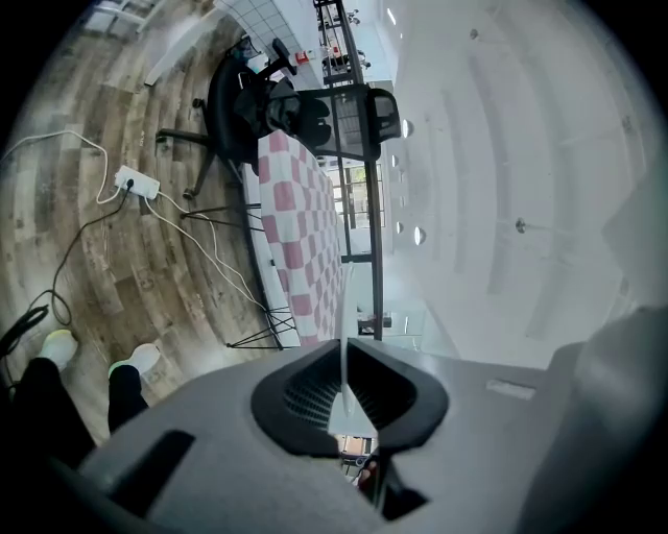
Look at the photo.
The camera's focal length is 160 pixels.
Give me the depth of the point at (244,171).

1.1 metres, roughly.

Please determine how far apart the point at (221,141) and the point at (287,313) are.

They're about 1.5 metres apart.

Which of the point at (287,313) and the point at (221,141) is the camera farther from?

It's the point at (287,313).

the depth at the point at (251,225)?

Looks like 1.3 metres.

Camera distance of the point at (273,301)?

Its depth is about 1.5 metres.

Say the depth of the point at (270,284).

Close to 1.5 metres.

